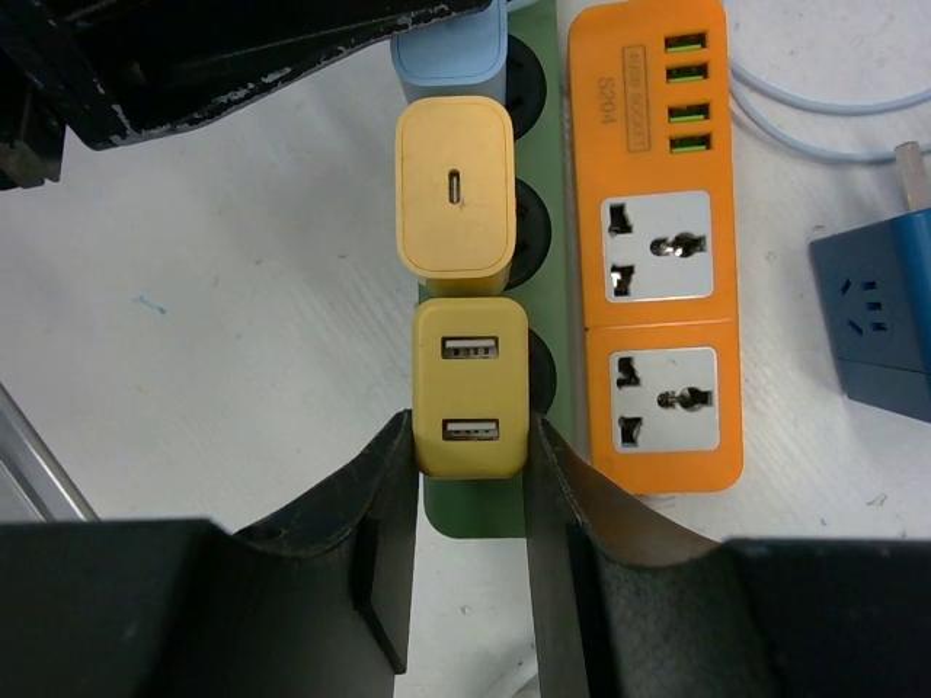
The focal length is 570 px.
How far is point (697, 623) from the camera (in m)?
0.030
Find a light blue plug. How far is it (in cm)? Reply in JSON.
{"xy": [451, 58], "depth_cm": 13.2}
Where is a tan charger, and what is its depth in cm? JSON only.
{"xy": [457, 191], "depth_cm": 12.8}
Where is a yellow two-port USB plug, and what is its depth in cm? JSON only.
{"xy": [470, 391], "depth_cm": 13.0}
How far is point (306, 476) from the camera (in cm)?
23.8
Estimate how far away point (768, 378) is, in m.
0.209
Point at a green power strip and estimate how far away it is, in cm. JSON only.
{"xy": [473, 509], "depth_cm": 16.0}
